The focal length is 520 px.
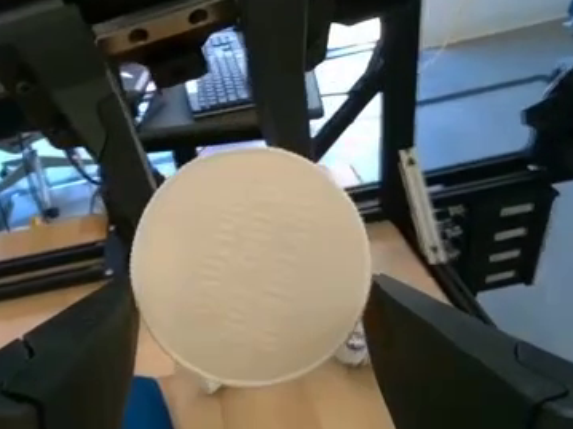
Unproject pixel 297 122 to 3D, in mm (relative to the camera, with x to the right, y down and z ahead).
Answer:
(3, -26, 146)

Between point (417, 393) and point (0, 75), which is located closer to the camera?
point (417, 393)

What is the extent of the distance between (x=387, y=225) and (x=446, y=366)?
2.313 ft

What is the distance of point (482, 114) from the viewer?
9.392 feet

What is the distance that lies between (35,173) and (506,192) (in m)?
2.357

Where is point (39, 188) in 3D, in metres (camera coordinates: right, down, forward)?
(-1.279, -0.133, 2.514)

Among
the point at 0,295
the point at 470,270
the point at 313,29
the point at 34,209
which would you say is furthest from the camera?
the point at 34,209

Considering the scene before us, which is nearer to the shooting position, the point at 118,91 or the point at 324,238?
the point at 324,238

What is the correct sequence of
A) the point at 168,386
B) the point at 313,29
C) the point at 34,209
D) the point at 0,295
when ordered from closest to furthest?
the point at 313,29 < the point at 168,386 < the point at 0,295 < the point at 34,209

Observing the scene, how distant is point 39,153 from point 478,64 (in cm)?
267.8

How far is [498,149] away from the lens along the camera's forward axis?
2568mm

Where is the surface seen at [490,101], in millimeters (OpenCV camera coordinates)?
(1083, -612, 2976)

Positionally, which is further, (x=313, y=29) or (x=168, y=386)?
(x=168, y=386)

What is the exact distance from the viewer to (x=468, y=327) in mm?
84

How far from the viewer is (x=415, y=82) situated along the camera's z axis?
665 mm

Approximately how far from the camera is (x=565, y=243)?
1.997 meters

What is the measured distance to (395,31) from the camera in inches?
24.64

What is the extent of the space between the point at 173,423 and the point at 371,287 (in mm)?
484

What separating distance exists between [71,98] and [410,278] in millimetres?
600

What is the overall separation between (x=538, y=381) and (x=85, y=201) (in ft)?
8.728

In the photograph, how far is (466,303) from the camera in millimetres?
642

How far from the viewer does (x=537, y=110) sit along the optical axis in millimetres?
791

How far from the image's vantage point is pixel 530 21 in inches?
142.12
